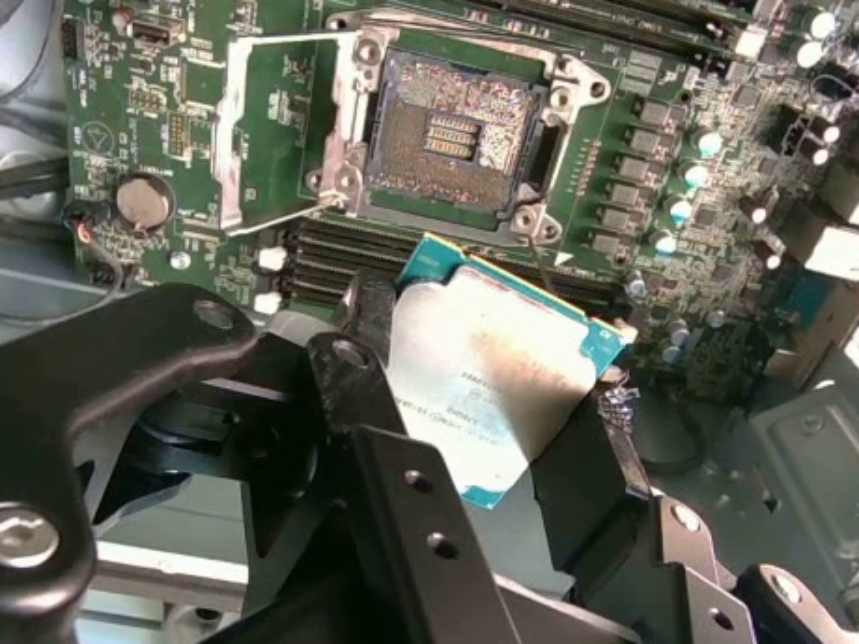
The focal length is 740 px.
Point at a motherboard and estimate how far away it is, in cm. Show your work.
Position in the image: (611, 129)
Edge pixels: (73, 182), (820, 182)
Size in pixels = 820 - 73 = 747 px
Actual size ≈ 29.0 cm
Distance = focal length * actual size / size in pixels = 740 * 29.0 / 747 = 28.7 cm
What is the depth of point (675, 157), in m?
0.279
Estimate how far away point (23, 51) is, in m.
0.277
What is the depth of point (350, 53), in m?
0.251
